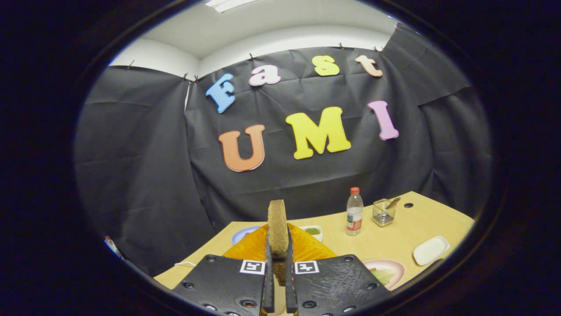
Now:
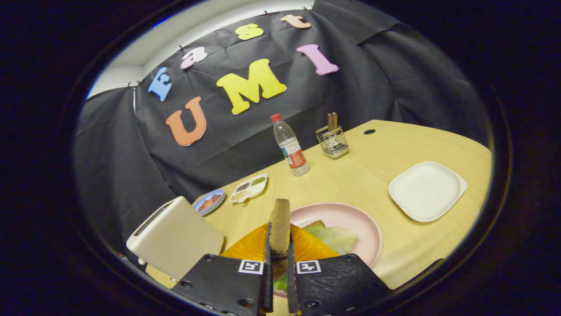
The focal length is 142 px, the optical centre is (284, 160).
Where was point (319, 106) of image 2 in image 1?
[372, 172]
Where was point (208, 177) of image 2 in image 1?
[249, 207]
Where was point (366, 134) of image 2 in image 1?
[405, 207]
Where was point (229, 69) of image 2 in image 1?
[301, 106]
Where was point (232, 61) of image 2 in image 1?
[305, 98]
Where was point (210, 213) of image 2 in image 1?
hidden
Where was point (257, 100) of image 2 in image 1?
[321, 151]
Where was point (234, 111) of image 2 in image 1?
[296, 155]
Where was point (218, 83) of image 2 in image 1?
[287, 119]
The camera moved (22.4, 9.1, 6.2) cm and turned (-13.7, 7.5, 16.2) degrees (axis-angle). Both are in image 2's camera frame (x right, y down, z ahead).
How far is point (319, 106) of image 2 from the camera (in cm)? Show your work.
Same point in image 1: (372, 172)
Lens distortion: too large to triangulate
Depth ≈ 77.0 cm
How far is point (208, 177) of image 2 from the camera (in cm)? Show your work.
Same point in image 1: (249, 207)
Lens distortion: too large to triangulate
Depth ≈ 82.2 cm
